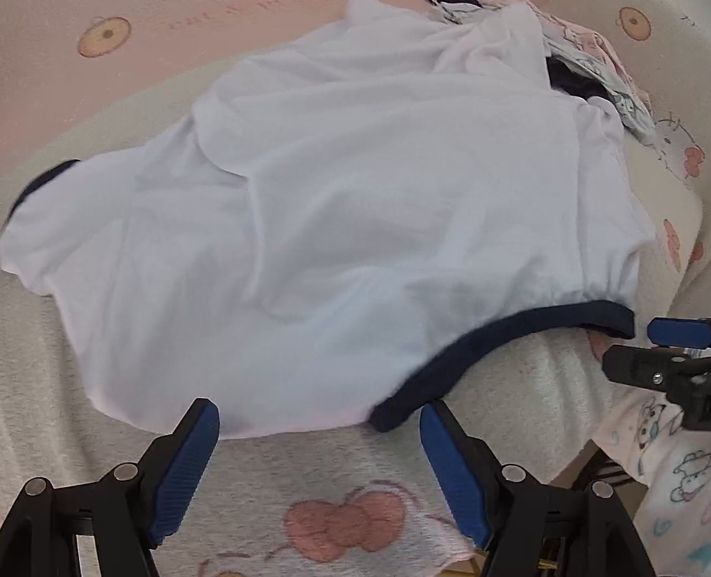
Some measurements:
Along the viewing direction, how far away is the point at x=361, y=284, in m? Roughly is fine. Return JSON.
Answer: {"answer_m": 0.14}
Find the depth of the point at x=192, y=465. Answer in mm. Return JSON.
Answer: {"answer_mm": 80}
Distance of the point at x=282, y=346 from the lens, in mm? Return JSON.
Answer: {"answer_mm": 129}
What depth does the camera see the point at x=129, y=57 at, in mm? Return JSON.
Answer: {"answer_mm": 236}
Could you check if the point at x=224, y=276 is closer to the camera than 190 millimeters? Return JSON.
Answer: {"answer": true}
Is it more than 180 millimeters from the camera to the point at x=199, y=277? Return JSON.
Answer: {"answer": false}
